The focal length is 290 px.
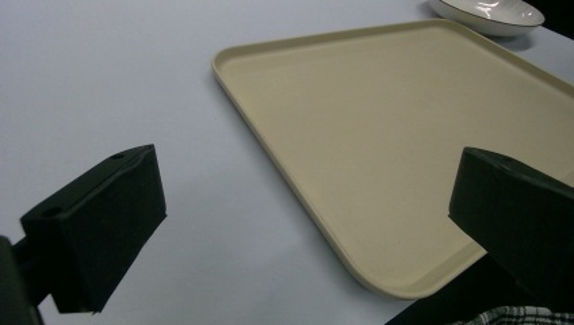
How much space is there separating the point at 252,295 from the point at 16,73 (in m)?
0.276

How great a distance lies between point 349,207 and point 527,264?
0.142 meters

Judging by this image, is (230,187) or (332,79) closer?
(230,187)

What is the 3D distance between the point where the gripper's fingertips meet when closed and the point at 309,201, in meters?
0.088

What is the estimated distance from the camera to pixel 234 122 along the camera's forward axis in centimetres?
25.3

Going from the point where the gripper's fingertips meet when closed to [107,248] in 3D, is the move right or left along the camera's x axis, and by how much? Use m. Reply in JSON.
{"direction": "left", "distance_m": 0.050}

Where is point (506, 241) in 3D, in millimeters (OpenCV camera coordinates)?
(56, 20, 74)

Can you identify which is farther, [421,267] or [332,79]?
[332,79]

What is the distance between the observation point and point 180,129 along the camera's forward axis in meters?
0.239

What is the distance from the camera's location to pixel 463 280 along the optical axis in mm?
182

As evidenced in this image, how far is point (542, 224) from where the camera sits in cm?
6.6

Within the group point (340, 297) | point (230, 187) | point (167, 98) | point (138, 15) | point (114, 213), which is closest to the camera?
point (114, 213)

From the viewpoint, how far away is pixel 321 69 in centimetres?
32.2

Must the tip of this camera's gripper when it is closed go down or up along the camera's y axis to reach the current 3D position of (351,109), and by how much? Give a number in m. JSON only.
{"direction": "up", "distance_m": 0.054}

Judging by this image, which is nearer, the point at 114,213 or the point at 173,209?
the point at 114,213

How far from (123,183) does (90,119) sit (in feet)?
0.669

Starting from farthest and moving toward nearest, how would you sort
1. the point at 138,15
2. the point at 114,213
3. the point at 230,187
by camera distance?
the point at 138,15 → the point at 230,187 → the point at 114,213

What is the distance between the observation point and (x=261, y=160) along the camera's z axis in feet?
0.755

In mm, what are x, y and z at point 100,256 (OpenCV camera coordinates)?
(-40, 20, 63)

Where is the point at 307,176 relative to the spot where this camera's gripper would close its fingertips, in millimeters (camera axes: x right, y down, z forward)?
(6, 9, 112)

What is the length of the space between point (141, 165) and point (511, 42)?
0.557 m

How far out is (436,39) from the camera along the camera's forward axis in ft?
1.338

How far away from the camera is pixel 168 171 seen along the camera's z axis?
0.211 metres

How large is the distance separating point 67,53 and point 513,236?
1.192ft

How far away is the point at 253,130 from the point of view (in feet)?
0.778

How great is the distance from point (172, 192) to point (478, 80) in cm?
35.8

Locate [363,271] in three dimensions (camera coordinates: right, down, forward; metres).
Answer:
(0.044, 0.063, 0.171)
